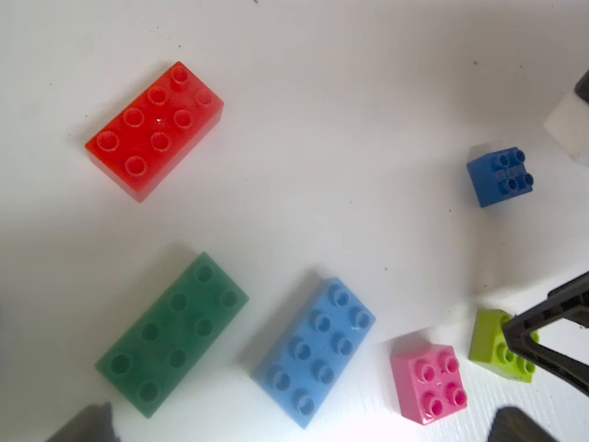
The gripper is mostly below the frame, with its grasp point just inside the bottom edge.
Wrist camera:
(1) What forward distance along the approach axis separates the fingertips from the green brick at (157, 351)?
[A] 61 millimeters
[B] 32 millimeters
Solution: [A]
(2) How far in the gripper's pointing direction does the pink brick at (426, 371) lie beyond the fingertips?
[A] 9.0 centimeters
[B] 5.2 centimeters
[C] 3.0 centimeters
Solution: [A]
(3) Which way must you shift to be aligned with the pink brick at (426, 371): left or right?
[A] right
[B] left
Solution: [A]
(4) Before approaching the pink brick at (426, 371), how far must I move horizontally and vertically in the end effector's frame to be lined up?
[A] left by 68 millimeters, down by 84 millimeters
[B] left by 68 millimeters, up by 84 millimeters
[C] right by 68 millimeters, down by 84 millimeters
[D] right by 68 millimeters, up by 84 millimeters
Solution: [C]
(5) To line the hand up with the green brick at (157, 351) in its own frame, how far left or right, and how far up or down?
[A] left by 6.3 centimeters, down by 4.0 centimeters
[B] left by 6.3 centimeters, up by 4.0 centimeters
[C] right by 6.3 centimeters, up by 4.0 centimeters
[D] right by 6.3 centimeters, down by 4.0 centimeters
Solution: [A]
